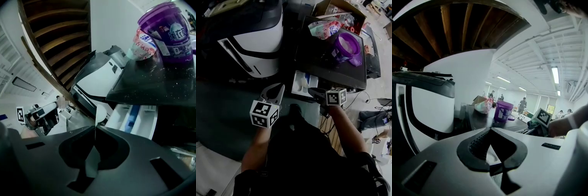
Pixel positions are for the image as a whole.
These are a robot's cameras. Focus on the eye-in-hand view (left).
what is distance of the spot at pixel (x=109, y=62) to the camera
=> 51.8 centimeters
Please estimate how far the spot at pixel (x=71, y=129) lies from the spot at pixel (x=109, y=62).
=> 298.8 centimeters
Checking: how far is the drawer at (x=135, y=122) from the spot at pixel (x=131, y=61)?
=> 42.2 centimeters
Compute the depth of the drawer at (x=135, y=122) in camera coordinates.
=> 16.1 centimeters
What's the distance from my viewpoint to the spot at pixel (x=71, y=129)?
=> 240.7 centimeters
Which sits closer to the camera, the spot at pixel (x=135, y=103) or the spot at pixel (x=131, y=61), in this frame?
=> The spot at pixel (x=135, y=103)
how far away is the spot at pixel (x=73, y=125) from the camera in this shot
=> 248.2 centimeters
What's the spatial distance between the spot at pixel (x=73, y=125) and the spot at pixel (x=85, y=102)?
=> 233.8 centimeters
